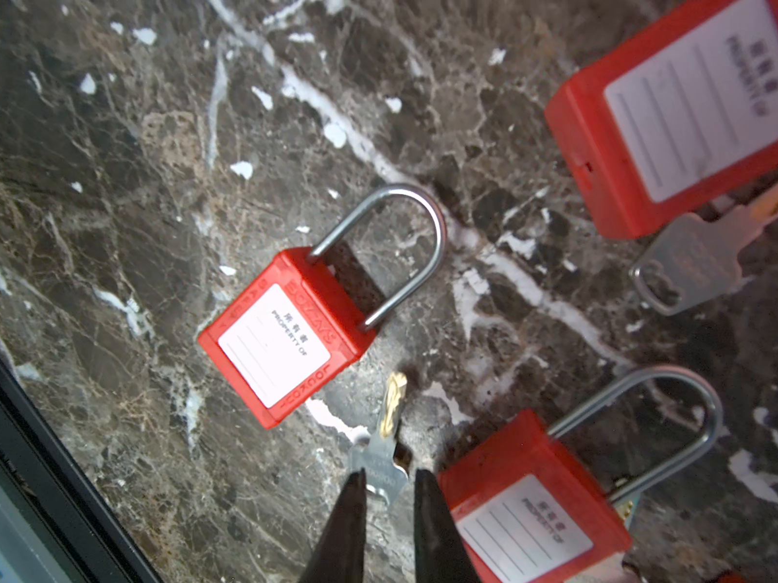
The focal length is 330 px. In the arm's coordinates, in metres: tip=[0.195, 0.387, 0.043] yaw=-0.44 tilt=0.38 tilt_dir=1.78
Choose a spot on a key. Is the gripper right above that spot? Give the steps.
Key: at (381, 447)
Where the gripper would land: (401, 432)
Gap right in the picture ~ -0.008 m
Gap up in the picture ~ -0.007 m
Picture right, in the arm's axes = (cos(yaw), sin(yaw)) = (cos(-0.44), sin(-0.44)) = (0.905, -0.426)
Picture up, in the arm's axes = (-sin(yaw), cos(yaw)) = (0.426, 0.905)
Move = gap right * picture right + gap up * picture up = -0.008 * (0.905, -0.426) + (-0.007) * (0.426, 0.905) = (-0.010, -0.003) m
New position = tip + move = (0.195, 0.387) + (-0.010, -0.003) = (0.185, 0.384) m
Distance to move = sqrt((-0.010)**2 + (-0.003)**2) = 0.010 m
Lined up (within 0.02 m)? 0.010 < 0.02, so yes
